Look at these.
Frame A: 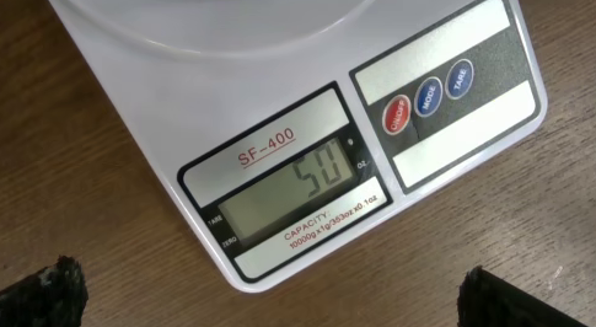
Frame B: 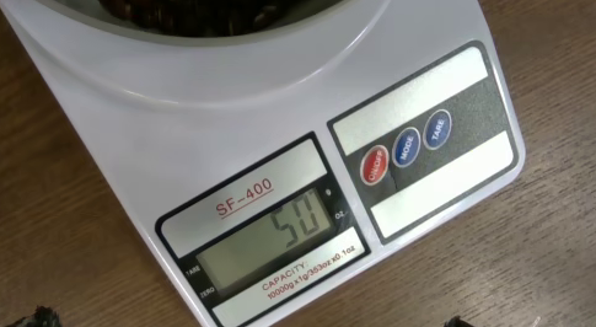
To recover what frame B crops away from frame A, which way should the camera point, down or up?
down

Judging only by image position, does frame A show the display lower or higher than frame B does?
higher

